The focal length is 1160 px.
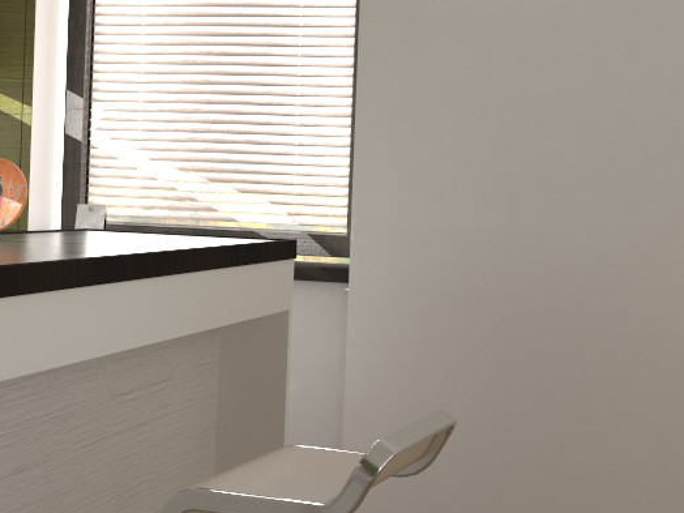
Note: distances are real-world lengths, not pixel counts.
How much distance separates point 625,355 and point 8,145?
2314 millimetres

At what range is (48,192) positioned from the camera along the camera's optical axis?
4.38 meters

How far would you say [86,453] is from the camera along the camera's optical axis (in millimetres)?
2705

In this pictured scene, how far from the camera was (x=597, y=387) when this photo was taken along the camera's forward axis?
3528mm

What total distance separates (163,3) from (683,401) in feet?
7.63

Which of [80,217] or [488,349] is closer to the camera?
[488,349]

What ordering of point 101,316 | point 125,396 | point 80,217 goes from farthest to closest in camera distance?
1. point 80,217
2. point 125,396
3. point 101,316

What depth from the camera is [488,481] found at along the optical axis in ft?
12.0

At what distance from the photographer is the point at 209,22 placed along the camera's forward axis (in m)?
4.23

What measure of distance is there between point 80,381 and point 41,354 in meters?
0.53

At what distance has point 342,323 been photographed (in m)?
3.91

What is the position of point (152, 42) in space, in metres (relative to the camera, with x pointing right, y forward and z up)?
(-0.69, 4.30, 0.79)

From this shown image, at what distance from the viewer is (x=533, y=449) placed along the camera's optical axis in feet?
11.8

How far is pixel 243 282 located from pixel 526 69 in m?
1.20

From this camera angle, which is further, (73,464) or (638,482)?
(638,482)

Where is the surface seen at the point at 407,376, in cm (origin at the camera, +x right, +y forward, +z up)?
(21, 372, -38)

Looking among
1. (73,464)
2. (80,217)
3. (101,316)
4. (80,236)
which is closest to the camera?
(101,316)

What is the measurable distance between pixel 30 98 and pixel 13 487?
6.97 feet

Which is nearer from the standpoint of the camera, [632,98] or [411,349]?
[632,98]

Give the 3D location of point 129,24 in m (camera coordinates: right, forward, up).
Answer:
(-0.77, 4.32, 0.86)

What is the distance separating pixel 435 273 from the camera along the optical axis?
3.68 m

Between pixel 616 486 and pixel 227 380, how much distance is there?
48.4 inches

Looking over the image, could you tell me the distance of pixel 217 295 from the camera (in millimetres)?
2815
